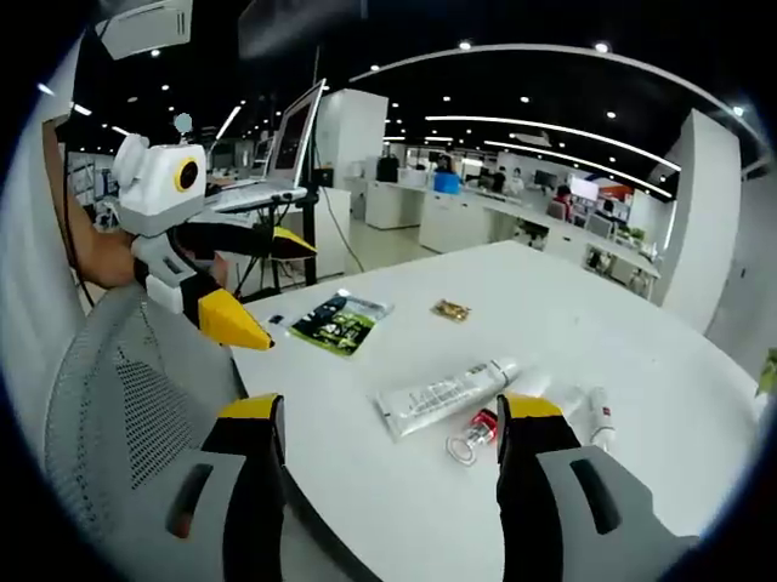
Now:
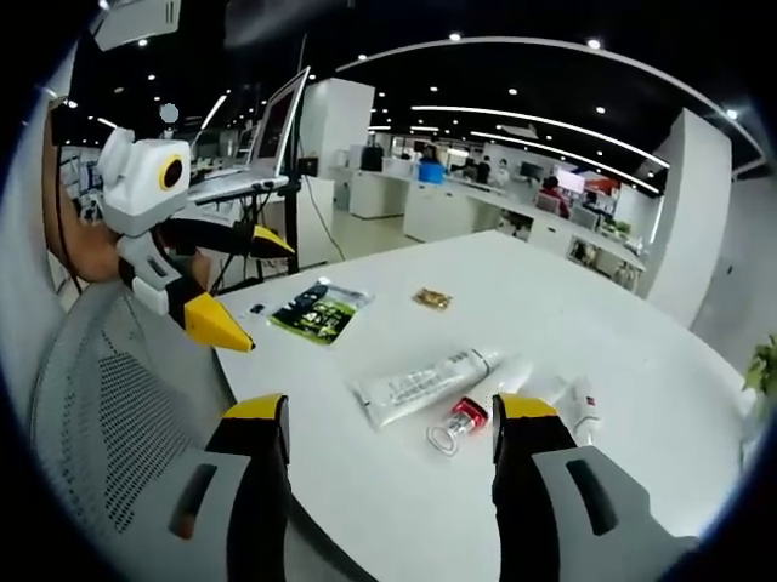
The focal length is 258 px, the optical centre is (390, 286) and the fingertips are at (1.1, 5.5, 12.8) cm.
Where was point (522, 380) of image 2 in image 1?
[540, 390]
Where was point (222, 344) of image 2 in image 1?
[239, 343]
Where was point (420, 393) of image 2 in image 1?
[440, 404]
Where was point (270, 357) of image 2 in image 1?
[290, 367]
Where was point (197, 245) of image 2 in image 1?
[215, 249]
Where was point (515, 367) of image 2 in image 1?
[533, 378]
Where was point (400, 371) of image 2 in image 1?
[420, 382]
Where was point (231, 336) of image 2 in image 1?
[248, 333]
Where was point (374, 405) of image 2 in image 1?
[394, 416]
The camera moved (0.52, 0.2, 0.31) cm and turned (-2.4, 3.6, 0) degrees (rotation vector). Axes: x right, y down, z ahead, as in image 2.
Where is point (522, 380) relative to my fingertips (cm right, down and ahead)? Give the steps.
Same point in image 1: (540, 390)
Lens distortion: too large to triangulate
Depth by eye: about 26.4 cm
Right of the camera: about 15.8 cm
Down from the camera: about 11.3 cm
Offset = (right, down, depth) - fingertips = (15.8, 11.3, 26.4) - (1.1, 5.5, 12.8) = (14.7, 5.8, 13.6) cm
Between the fingers? no
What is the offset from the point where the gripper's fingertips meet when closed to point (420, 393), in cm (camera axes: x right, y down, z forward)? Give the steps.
Same point in image 1: (440, 404)
Lens distortion: small
With the camera's turn undone = (440, 404) rotated by (2.4, -3.6, 0) degrees = (423, 390)
Disparity in x = 423 - 420 = 3 px, too small to triangulate
Depth by eye: about 25.9 cm
Right of the camera: about 3.2 cm
Down from the camera: about 11.6 cm
Offset = (right, down, depth) - fingertips = (3.2, 11.6, 25.9) - (1.1, 5.5, 12.8) = (2.1, 6.1, 13.1) cm
Between the fingers? no
